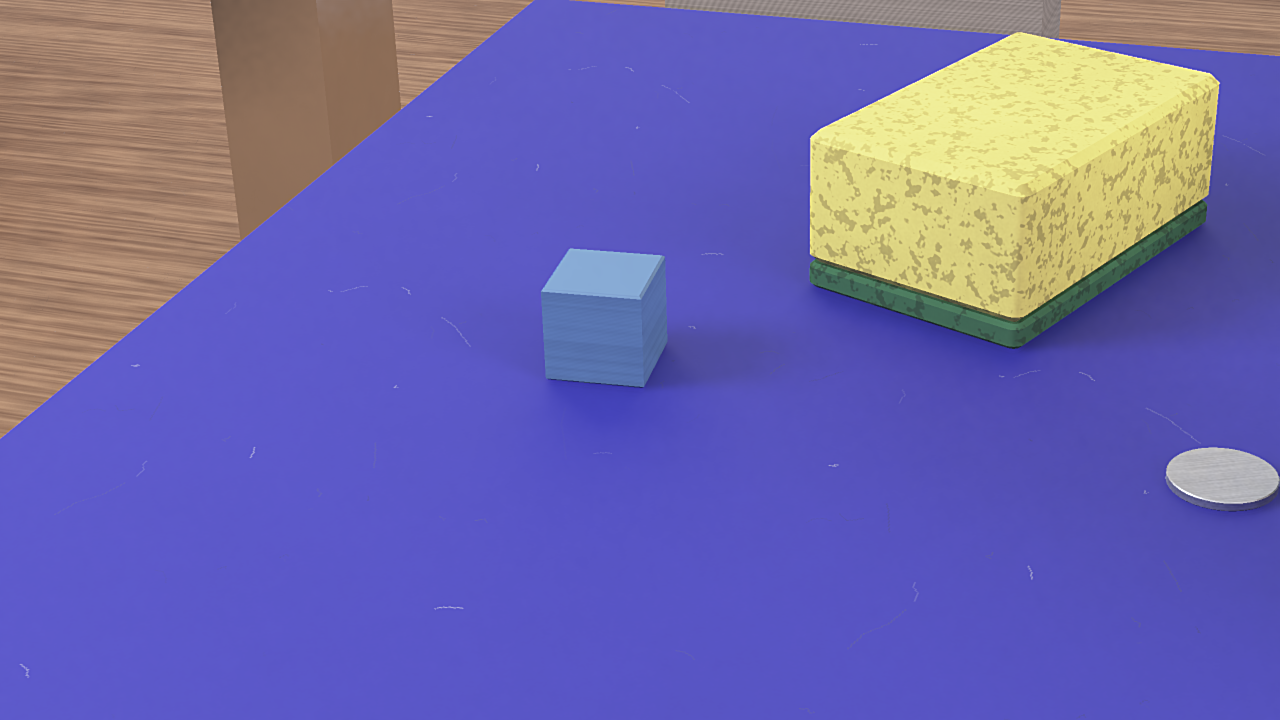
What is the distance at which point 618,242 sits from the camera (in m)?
0.520

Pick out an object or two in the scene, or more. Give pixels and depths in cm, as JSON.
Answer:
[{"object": "coin", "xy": [1222, 479], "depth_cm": 40.9}, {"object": "cube", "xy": [604, 317], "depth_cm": 44.7}]

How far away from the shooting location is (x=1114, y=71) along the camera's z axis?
1.661 ft

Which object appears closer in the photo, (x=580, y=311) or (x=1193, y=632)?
(x=1193, y=632)

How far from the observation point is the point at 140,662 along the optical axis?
0.370 metres

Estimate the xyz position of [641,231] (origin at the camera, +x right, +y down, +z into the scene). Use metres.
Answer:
(0.000, -0.031, 0.526)

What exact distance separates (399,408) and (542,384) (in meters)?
0.031

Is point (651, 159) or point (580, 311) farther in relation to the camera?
point (651, 159)

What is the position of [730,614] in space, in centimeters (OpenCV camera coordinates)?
(1.6, 4.5, 37.7)

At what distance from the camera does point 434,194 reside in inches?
21.67

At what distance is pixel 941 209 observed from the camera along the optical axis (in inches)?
18.16

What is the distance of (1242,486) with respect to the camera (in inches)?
16.00

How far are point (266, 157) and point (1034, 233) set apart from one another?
1393 millimetres

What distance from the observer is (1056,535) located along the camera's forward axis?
15.63 inches

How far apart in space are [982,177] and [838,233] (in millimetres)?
42

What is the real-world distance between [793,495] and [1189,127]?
15.1 cm

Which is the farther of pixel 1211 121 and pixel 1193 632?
pixel 1211 121

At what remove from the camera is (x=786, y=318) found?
48.1 cm
